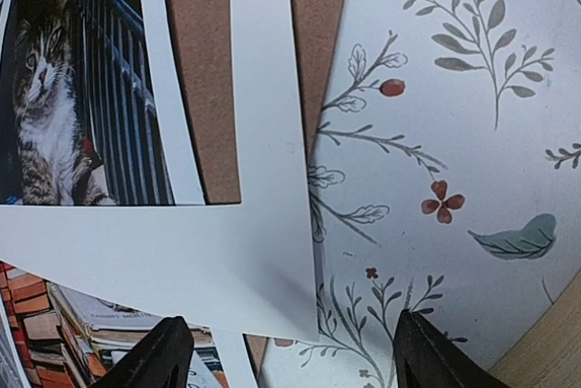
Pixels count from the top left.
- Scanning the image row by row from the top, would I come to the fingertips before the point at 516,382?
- Yes.
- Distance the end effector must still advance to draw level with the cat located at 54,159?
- The forward offset of the cat located at 54,159 from the gripper's fingertips along the gripper's axis is 97 mm.
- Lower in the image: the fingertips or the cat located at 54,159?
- The fingertips are lower in the image.
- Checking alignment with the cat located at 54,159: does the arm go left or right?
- To reach the cat located at 54,159, the hand has to go left.
